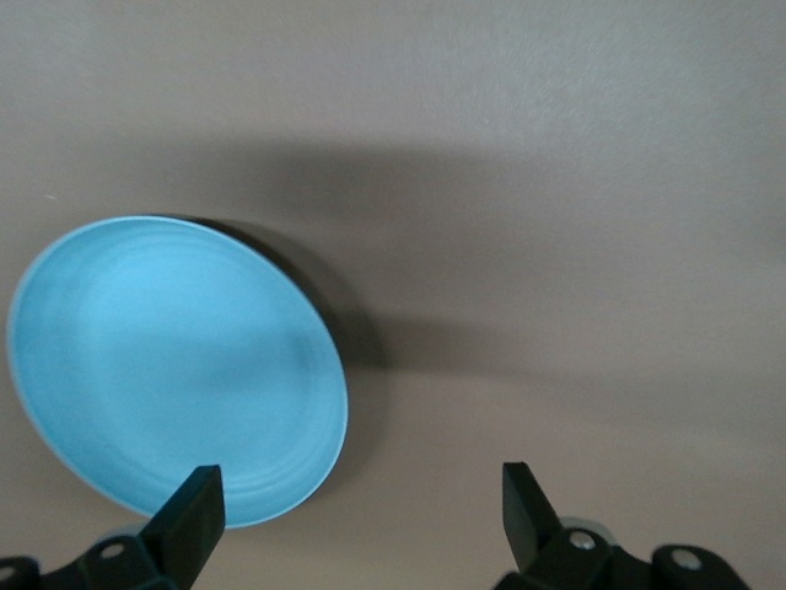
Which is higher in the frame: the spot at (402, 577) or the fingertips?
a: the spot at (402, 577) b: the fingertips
b
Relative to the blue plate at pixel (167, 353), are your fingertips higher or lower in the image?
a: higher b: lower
b
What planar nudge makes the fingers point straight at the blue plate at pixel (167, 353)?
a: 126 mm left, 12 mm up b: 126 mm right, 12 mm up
a
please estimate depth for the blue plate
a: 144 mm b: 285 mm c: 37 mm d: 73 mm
b
